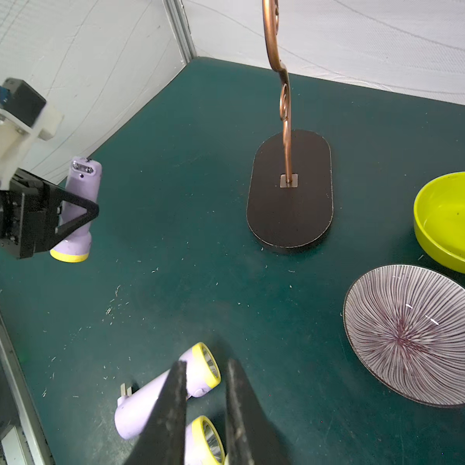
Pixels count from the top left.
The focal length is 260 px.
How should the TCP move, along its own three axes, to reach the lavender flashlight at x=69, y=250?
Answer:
left: 0.154 m, down: 0.069 m, forward: 0.193 m
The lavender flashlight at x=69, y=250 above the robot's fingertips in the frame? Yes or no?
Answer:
yes
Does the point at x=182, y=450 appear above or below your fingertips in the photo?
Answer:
below
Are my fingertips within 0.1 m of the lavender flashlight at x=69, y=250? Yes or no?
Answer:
no
